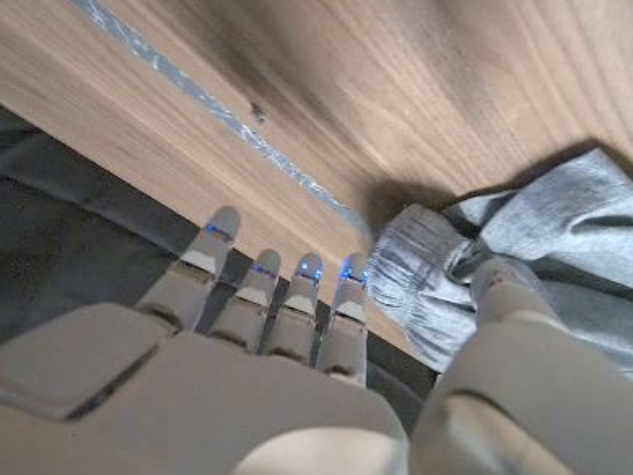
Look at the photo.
1. If you stretched a string from the point at (108,158) straight to the point at (72,137), how long would it be? Tell me briefly.
Roughly 3.8 centimetres in a straight line.
2. Camera-to-point at (438,140) range? Tell me briefly.
Its depth is about 21.1 centimetres.
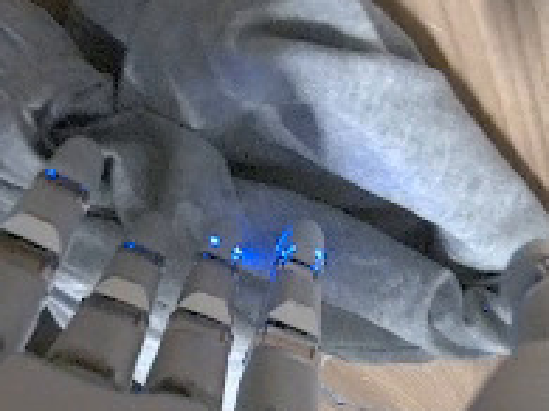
3. If you stretched a string from the point at (313,26) straight to the point at (513,99), how long would it be? Tell me briefly.
Roughly 7.8 centimetres in a straight line.
4. Camera-to-point at (128,159) range? Tell me briefly.
Its depth is about 18.4 centimetres.
